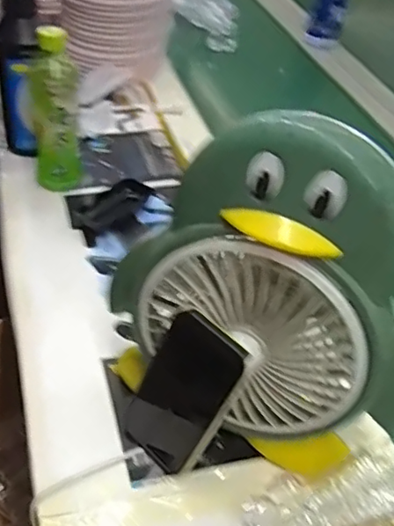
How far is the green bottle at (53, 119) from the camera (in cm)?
74.3
